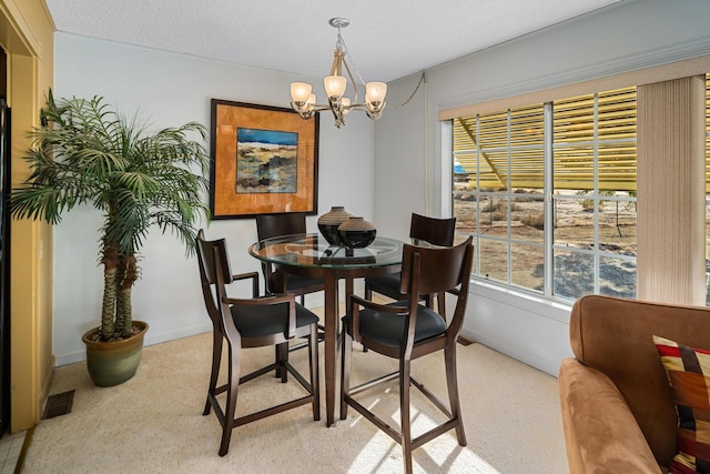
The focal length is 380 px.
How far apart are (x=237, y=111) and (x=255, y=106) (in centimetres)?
19

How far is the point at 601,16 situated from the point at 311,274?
245 cm

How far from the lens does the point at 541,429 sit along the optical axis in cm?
212

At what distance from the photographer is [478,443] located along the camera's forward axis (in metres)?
2.00

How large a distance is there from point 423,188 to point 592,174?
5.11 ft

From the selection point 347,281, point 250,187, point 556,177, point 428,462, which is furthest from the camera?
point 250,187

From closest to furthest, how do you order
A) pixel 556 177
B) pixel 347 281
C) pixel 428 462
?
1. pixel 428 462
2. pixel 347 281
3. pixel 556 177

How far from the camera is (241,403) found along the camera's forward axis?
2355 mm

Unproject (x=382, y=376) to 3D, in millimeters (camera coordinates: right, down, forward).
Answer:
(189, 970, 2633)

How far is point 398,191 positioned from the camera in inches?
164

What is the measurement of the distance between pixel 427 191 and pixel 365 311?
195 centimetres

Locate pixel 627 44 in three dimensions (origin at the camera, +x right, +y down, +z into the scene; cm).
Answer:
(165, -116, 230)

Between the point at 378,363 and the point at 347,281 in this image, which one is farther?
the point at 378,363

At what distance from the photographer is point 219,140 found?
3.43 meters

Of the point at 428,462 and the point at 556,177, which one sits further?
the point at 556,177

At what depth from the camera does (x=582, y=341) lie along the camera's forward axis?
4.51ft

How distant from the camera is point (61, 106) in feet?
9.11

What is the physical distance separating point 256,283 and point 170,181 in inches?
39.8

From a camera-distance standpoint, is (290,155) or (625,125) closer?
(625,125)

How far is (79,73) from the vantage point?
285cm

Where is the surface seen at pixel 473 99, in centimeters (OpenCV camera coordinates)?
(102, -119, 328)

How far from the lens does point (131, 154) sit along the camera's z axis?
2.57 metres

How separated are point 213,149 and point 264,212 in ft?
2.46
